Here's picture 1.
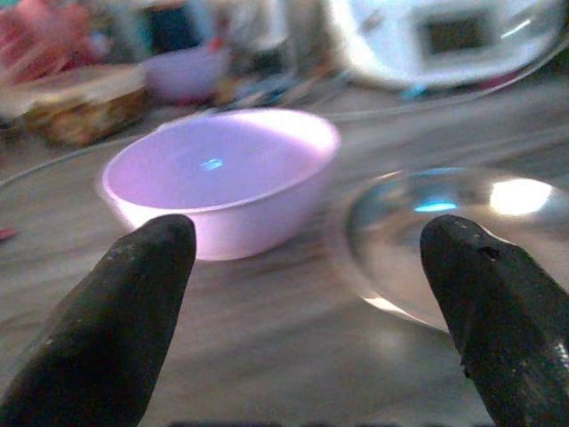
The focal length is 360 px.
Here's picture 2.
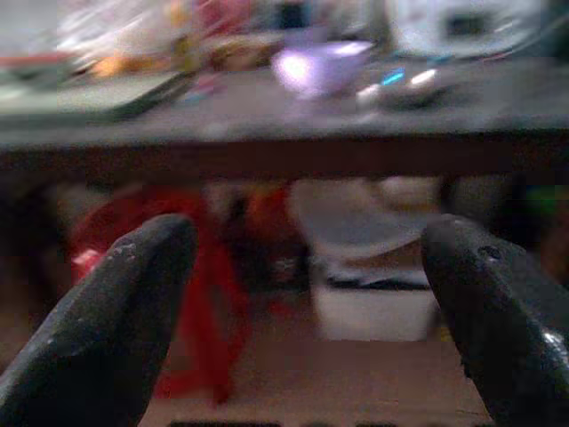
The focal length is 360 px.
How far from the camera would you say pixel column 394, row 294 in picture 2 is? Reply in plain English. Seen from the camera, pixel column 394, row 294 in picture 2 lies at a depth of 35.0 inches.
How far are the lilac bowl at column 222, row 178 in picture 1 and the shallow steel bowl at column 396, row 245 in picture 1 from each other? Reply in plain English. The straight-line distance between the lilac bowl at column 222, row 178 in picture 1 and the shallow steel bowl at column 396, row 245 in picture 1 is 5.4 inches.
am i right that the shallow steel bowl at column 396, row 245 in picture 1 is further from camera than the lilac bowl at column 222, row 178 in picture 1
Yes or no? no
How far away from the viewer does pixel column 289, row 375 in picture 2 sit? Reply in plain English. Pixel column 289, row 375 in picture 2 has a depth from the camera of 35.4 inches.
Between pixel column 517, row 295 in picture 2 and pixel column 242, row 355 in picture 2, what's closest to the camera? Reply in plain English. The nearer to the camera, of pixel column 517, row 295 in picture 2 and pixel column 242, row 355 in picture 2, is pixel column 517, row 295 in picture 2.
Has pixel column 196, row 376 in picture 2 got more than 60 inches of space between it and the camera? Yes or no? no
